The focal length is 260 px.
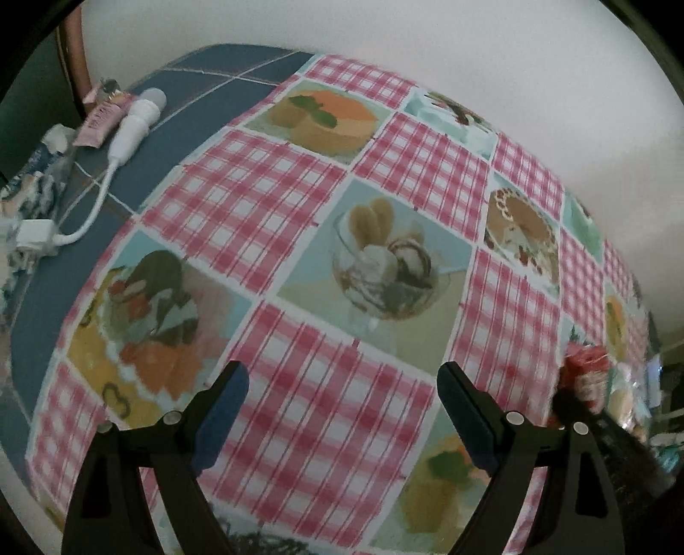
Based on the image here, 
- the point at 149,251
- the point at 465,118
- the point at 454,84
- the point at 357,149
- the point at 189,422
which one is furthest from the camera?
the point at 454,84

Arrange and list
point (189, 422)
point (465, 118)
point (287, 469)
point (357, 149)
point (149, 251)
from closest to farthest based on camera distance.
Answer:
point (189, 422) < point (287, 469) < point (149, 251) < point (357, 149) < point (465, 118)

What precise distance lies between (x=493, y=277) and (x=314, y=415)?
0.173m

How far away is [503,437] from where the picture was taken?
60 millimetres

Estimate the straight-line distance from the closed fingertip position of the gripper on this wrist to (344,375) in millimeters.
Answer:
20

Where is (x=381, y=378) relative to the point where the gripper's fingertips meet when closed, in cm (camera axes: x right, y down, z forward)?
(2.4, 1.6, 1.8)

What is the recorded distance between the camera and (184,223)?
0.522 ft

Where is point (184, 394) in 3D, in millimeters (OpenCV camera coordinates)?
(-90, 58, 124)

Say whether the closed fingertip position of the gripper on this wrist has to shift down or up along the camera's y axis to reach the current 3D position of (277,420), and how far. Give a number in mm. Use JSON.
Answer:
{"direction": "down", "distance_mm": 35}

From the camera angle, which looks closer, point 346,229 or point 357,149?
point 346,229

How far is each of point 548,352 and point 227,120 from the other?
1.240 ft

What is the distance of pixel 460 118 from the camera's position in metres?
0.240

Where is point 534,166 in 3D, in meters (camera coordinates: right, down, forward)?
(0.255, -0.166, 0.245)

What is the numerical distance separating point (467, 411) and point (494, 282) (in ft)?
0.483

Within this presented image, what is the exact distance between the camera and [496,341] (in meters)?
0.172

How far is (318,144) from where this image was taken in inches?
8.09

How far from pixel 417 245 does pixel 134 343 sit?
0.207 metres

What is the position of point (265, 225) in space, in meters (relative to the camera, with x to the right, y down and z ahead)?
(-0.051, -0.046, 0.169)

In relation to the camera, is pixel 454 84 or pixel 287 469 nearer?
pixel 287 469

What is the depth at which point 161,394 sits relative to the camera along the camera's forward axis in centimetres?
12.0

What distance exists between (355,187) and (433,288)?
9.8 cm

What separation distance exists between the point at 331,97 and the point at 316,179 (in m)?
0.132

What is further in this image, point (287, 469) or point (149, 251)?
point (149, 251)

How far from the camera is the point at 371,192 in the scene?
0.641ft

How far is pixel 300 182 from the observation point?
0.187 metres

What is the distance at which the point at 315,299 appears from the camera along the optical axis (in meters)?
0.158

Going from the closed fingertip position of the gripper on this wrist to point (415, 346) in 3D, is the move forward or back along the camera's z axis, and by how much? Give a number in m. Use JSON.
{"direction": "forward", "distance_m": 0.029}
